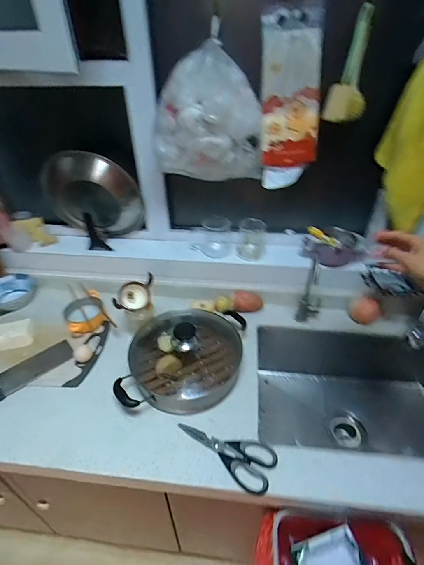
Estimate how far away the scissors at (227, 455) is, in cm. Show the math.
Edges: (177, 426), (277, 463)
Actual span parallel to the image plane ≈ 21.8 cm
Apparent span = √((277 − 177)² + (463 − 426)²) = 107 px
Focal length ≈ 320 px
Depth = focal length × actual span / apparent span = 320 × 21.8 / 107 = 65.2 cm
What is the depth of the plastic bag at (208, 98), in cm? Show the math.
Edges: (213, 15), (210, 182)
Actual span parallel to the image plane ≈ 40.0 cm
Apparent span = √((213 − 210)² + (182 − 15)²) = 167 px
Depth = focal length × actual span / apparent span = 320 × 40.0 / 167 = 76.6 cm
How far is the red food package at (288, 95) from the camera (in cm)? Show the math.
Edges: (291, 3), (291, 185)
Actual span parallel to the image plane ≈ 45.5 cm
Apparent span = 185 − 3 = 182 px
Depth = focal length × actual span / apparent span = 320 × 45.5 / 182 = 80.0 cm
